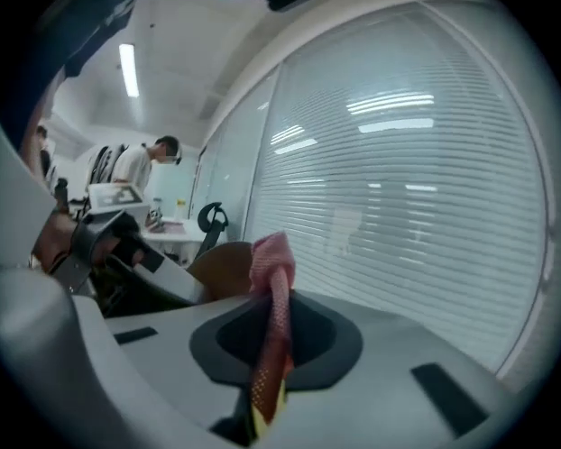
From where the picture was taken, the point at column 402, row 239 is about 24.8 centimeters away.
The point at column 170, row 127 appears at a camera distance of 229.4 centimeters.
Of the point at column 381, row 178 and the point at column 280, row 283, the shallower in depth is the point at column 280, row 283.
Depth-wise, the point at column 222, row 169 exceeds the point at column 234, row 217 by 37.0 centimeters.
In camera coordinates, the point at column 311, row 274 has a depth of 42.0 centimeters.
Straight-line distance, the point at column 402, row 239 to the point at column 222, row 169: 141.2 centimeters.
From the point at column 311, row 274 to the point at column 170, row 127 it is 413.8 centimeters.
